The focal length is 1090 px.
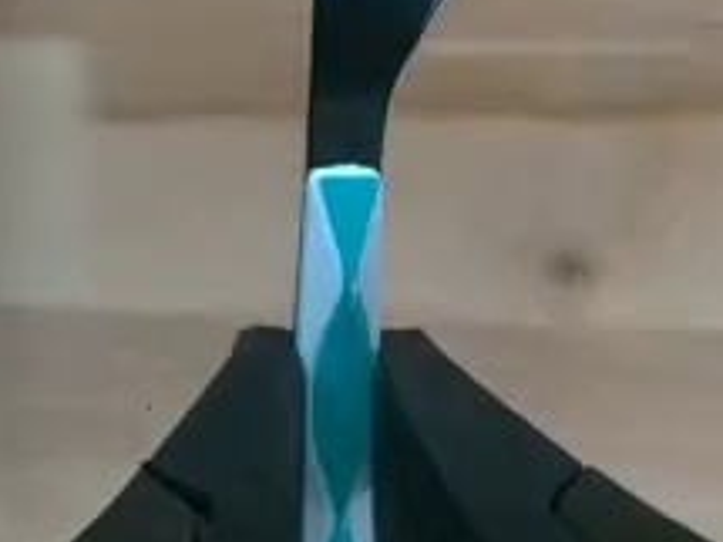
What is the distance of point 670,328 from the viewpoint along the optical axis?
17.2 cm

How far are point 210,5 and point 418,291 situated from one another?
5.4cm

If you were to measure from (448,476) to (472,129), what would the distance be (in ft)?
0.313

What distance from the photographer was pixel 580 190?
166 mm

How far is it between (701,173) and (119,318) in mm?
92

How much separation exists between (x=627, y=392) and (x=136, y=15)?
9.5 centimetres

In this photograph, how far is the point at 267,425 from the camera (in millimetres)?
83

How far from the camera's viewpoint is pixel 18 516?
0.190 m

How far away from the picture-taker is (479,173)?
0.166 meters

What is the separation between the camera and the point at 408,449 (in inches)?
3.28

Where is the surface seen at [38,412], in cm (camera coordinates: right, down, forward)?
(-5.5, 2.4, 18.4)

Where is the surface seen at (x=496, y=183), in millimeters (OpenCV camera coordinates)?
(20, -13, 167)

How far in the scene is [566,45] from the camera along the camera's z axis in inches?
6.30

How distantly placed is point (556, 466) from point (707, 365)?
103 mm

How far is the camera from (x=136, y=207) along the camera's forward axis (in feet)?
0.561

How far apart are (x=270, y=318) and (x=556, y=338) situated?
1.75 inches

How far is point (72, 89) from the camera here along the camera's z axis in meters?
0.166

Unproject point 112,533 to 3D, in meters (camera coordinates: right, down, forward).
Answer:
(-0.015, 0.016, 0.066)
